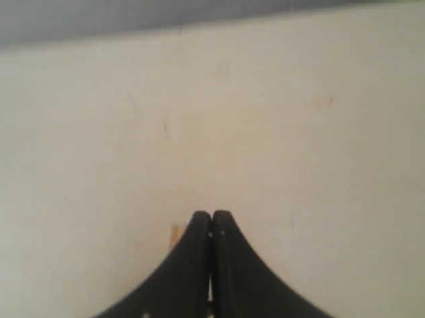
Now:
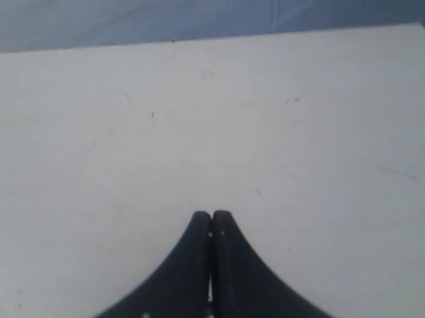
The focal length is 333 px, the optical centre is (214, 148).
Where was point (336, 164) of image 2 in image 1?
[378, 189]
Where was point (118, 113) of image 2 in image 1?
[122, 120]
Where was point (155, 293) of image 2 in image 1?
on the gripper
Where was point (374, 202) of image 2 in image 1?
[421, 240]
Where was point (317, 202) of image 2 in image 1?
[357, 241]
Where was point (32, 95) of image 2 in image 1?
[21, 96]
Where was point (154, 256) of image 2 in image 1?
hidden
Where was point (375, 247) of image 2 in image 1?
[420, 300]
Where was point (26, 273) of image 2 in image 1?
out of view
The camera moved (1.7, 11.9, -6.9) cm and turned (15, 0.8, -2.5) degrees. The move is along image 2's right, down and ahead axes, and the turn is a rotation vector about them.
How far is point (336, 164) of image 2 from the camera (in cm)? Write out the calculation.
Same point in image 1: (378, 189)
Lens distortion: small
Without the rotation = (378, 189) rotated by (-15, -0.8, 2.5) degrees = (380, 290)
Parallax in y = 290 - 164 = 126 px
Pixels from centre = 290 - 148 = 142 px
Depth = (focal length * move down - pixels from centre * move ahead) / parallax = (333 * 11.9 - 142 * (-6.9)) / 126 = (3962.7 - (-979.8)) / 126 = 4942.5 / 126 = 39.2 cm
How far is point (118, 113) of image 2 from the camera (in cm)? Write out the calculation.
Same point in image 1: (122, 120)
Lens distortion: small
Without the rotation = (122, 120) rotated by (-15, -0.8, 2.5) degrees = (115, 204)
Parallax in y = 204 - 113 = 91 px
Pixels from centre = 204 - 148 = 56 px
Depth = (focal length * move down - pixels from centre * move ahead) / parallax = (333 * 11.9 - 56 * (-6.9)) / 91 = (3962.7 - (-386.4)) / 91 = 4349.1 / 91 = 47.8 cm
